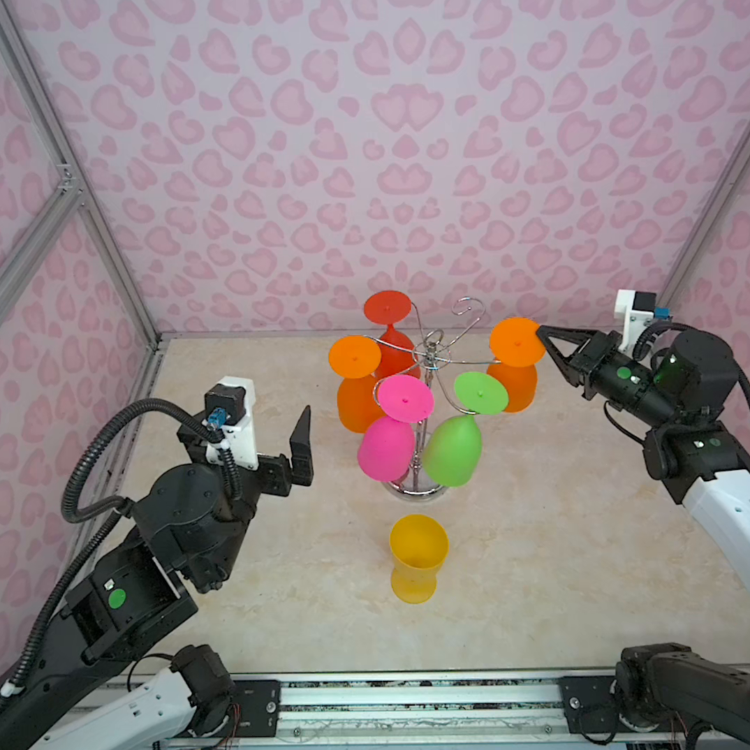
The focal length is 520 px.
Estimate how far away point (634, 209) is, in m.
1.028
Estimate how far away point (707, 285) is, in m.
1.080
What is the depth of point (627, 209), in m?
1.027
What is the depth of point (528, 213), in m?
1.034
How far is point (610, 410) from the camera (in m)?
0.639
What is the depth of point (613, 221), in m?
1.050
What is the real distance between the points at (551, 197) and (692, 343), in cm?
55.8
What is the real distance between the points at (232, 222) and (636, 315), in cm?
76.0
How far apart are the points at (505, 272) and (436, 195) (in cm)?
24.8
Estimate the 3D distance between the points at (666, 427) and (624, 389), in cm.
6.6
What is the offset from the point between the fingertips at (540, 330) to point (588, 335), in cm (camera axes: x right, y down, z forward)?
4.6, 1.0, -4.7
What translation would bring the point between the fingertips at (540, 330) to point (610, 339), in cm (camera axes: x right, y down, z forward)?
5.6, 1.9, -8.9
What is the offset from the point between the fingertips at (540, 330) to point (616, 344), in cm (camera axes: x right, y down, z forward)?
6.6, 2.4, -8.3
